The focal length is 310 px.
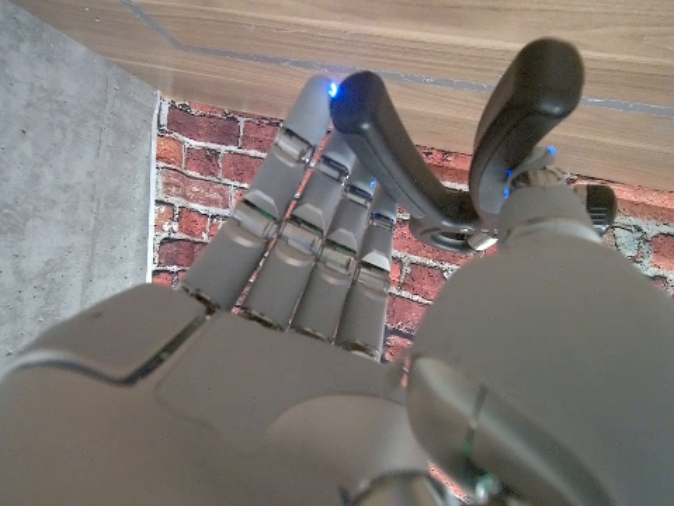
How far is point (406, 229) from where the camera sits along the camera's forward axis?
0.62m

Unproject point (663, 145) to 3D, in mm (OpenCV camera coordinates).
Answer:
(389, -118, 385)

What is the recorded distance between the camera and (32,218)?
49.0 centimetres

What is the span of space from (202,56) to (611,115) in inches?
19.91

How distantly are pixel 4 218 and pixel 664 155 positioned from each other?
0.92m

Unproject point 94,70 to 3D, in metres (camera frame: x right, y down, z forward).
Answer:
(-0.417, -0.288, 0.535)

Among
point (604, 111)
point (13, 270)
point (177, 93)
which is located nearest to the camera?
point (604, 111)

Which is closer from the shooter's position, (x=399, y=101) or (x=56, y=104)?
(x=399, y=101)

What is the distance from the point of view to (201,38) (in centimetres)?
38.8

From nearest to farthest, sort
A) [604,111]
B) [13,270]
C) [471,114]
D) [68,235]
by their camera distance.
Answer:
1. [604,111]
2. [471,114]
3. [13,270]
4. [68,235]

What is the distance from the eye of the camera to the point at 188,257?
2.433ft

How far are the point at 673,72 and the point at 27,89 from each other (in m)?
0.75

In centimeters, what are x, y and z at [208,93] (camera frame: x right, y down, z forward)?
(-25.0, -28.4, 60.8)

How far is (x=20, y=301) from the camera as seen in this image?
493mm

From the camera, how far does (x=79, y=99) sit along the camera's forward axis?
521mm

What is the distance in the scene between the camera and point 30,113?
1.508 feet

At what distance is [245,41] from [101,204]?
43.8cm

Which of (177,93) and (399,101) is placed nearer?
(399,101)

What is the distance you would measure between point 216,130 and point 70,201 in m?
0.32

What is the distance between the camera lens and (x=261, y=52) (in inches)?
15.29

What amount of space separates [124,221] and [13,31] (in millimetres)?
314

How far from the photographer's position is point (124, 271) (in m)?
0.68
